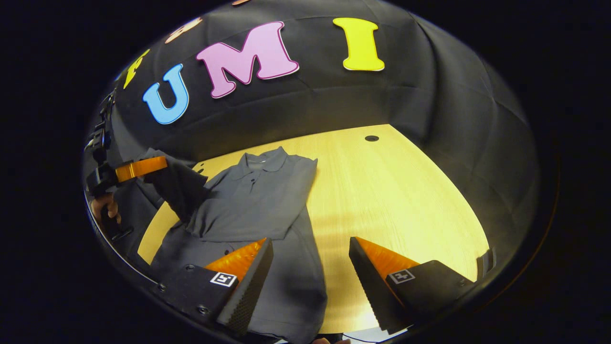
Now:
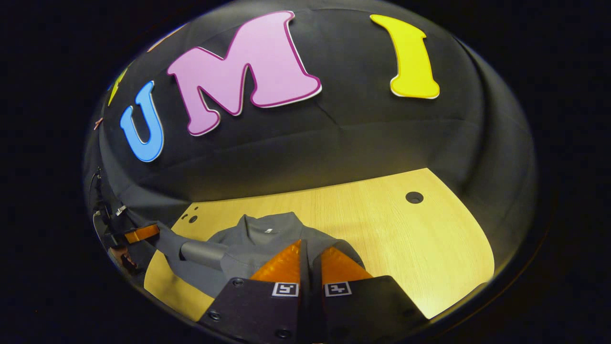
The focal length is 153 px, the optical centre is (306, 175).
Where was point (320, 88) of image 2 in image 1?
[298, 67]
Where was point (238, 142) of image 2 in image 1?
[246, 101]
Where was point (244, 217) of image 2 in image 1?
[245, 154]
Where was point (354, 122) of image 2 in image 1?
[321, 87]
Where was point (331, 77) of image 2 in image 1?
[305, 60]
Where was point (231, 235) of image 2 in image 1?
[234, 170]
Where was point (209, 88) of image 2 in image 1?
[229, 68]
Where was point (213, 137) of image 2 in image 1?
[228, 99]
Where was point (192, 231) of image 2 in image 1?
hidden
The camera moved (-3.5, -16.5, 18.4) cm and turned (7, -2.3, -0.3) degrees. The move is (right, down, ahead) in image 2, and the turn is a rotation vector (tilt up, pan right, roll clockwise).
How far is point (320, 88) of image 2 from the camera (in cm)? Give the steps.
Match in image 1: (298, 67)
Lens distortion: too large to triangulate
Depth by eye ≈ 26.9 cm
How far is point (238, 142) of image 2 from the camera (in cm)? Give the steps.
Match in image 1: (246, 101)
Lens distortion: too large to triangulate
Depth by eye ≈ 35.8 cm
